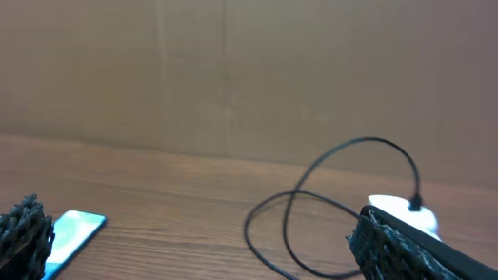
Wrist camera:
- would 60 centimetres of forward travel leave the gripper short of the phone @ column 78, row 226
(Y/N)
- N
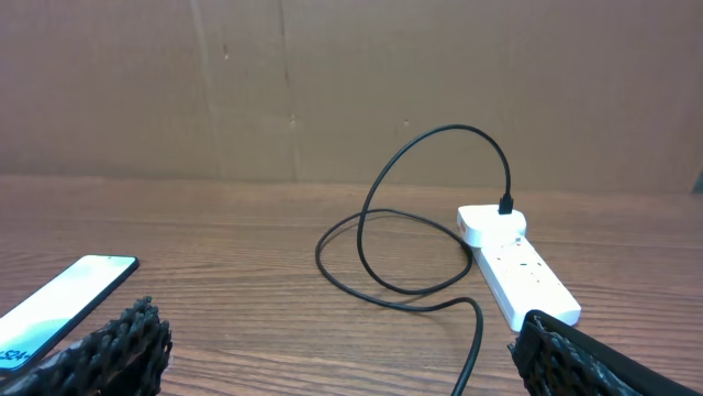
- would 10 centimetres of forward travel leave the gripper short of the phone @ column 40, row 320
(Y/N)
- Y
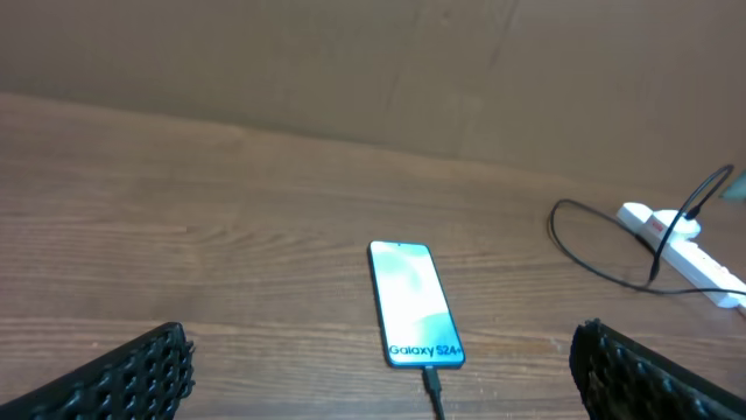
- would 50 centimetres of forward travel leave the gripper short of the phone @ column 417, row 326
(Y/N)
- N
